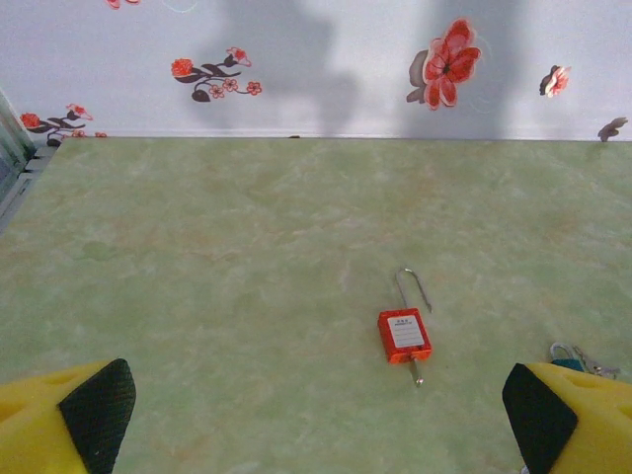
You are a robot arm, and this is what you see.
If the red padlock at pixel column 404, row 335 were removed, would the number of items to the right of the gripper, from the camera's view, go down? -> yes
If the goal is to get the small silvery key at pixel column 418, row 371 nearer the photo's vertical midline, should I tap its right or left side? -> right
